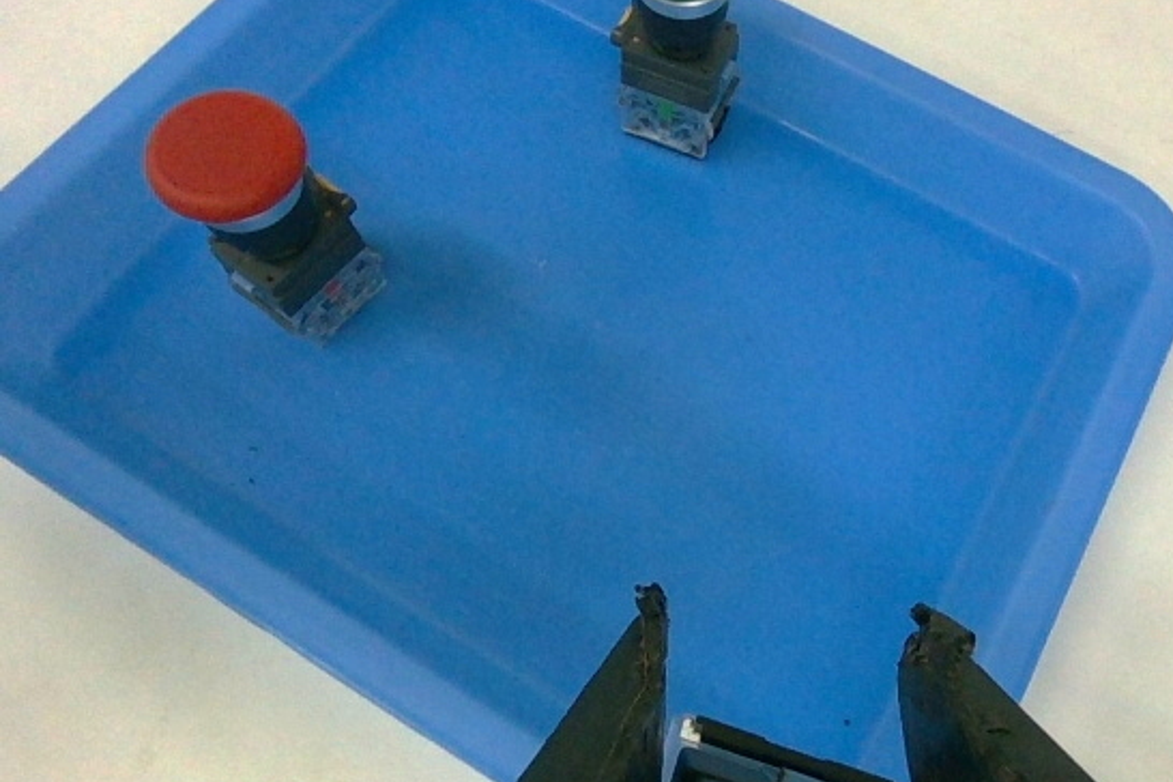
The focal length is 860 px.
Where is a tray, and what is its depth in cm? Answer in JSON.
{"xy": [1118, 263], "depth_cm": 28.3}
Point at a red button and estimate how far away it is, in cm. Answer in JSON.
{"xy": [226, 157], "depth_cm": 21.1}
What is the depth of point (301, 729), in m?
0.23
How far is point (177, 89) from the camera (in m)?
0.27
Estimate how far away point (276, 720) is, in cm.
23.5
